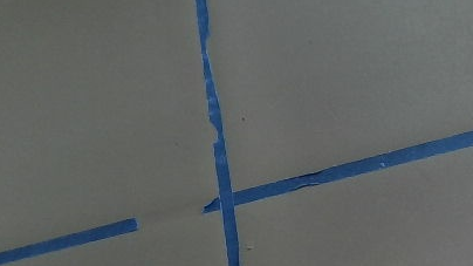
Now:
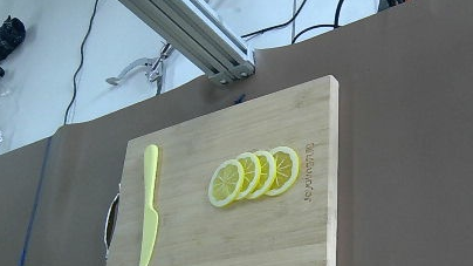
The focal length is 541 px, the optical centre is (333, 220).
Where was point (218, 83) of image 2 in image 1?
out of view
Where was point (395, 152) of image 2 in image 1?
[1, 23]
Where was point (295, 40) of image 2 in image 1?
out of view
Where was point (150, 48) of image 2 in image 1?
out of view
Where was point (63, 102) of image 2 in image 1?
out of view
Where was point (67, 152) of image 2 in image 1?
out of view
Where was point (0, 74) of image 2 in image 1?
out of view
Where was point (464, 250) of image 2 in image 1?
[69, 126]
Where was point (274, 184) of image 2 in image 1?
out of view
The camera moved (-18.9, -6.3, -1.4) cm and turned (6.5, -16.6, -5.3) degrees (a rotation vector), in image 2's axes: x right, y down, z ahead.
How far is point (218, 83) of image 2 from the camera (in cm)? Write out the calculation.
Same point in image 1: out of view, so can't triangulate
Estimated depth: about 72.1 cm
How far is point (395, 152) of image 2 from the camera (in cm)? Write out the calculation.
Same point in image 1: (1, 23)
Lens distortion: small
Corrected for the turn = (1, 23) rotated by (-6.5, 16.6, 5.3) degrees = (209, 89)
Shift in x = 209 - 395 = -186 px
Pixels from centre = 209 - 333 = -124 px
Depth = (focal length * move right - pixels from centre * move ahead) / shift = (541 * (-18.9) - (-124) * (-1.4)) / (-186) = (-10224.9 - 173.6) / (-186) = -10398.5 / (-186) = 55.9 cm
